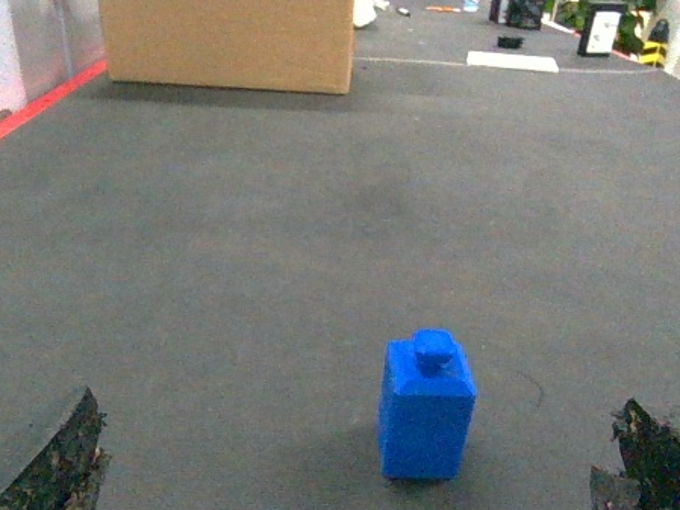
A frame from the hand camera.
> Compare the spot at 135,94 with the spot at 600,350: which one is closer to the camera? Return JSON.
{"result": "spot at 600,350"}
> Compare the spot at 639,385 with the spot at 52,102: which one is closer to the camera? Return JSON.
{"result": "spot at 639,385"}
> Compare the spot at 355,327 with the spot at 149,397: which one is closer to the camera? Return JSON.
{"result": "spot at 149,397"}
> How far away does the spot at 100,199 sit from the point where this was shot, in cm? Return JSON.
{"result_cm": 70.5}
